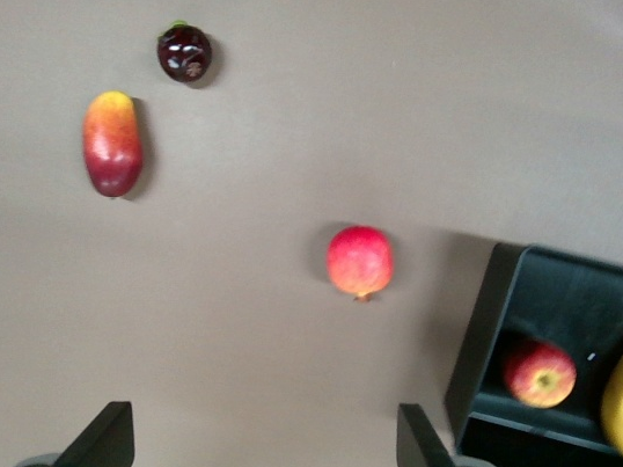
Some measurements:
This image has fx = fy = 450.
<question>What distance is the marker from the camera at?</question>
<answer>can't see any marker</answer>
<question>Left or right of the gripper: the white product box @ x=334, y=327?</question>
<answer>not visible</answer>
<question>Left/right offset of the box @ x=486, y=334 with respect to the end effector?</question>
<answer>right: 21.3 cm</answer>
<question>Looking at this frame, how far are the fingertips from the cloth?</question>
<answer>not found</answer>
